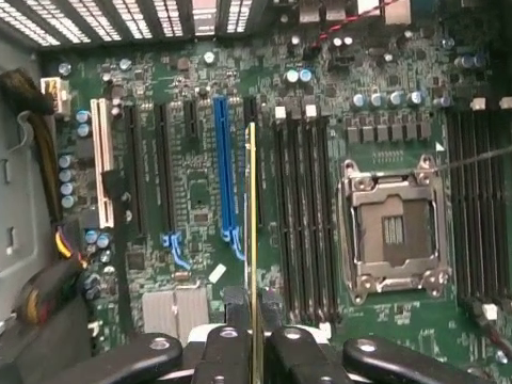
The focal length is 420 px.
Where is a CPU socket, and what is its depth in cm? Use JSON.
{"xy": [395, 221], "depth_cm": 29.8}
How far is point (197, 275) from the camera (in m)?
0.295
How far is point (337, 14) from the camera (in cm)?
28.2
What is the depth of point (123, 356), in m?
0.094
